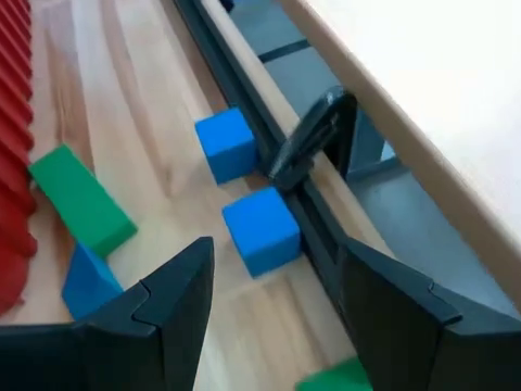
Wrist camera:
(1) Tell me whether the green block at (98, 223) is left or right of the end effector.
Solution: left
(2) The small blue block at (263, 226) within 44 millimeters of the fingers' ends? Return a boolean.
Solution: false
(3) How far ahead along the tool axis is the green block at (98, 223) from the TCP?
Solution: approx. 91 millimeters
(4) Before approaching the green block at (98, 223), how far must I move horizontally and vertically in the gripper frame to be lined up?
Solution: left by 100 millimeters, then down by 31 millimeters
